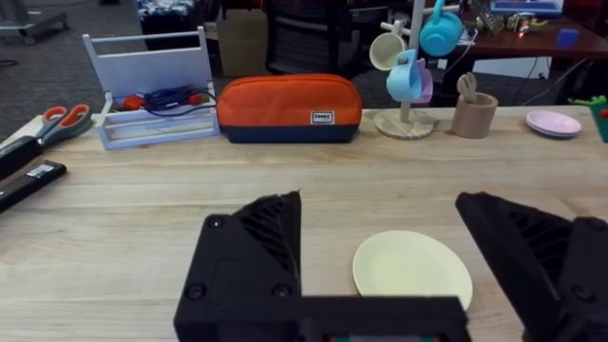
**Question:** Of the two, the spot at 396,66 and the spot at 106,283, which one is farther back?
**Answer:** The spot at 396,66

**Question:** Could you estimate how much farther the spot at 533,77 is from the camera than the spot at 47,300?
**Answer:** 269.5 centimeters

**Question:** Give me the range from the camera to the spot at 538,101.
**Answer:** 268.2 centimeters

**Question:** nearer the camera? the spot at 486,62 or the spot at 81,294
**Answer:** The spot at 81,294

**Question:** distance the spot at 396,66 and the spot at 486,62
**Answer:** 304.6 centimeters

